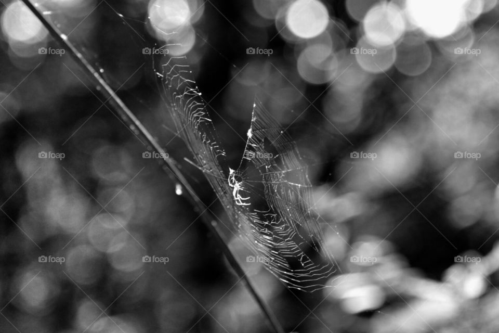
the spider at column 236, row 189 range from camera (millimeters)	185
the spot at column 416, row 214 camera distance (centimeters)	21.7
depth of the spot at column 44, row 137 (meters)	0.249
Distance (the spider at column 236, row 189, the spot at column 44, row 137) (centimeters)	9.8
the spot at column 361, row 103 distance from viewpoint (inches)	9.3
